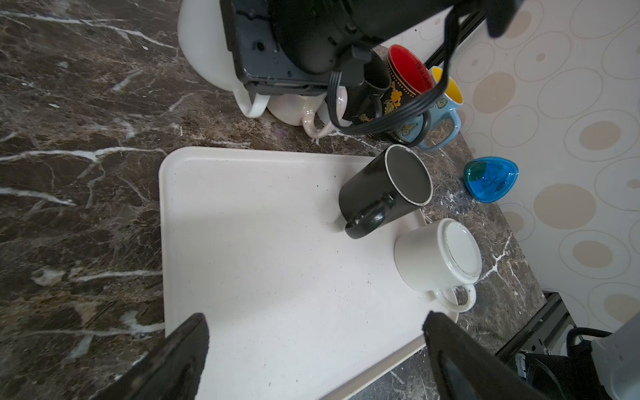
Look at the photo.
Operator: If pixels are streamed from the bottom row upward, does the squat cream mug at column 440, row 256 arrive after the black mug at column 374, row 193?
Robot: no
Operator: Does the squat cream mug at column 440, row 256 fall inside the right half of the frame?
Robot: yes
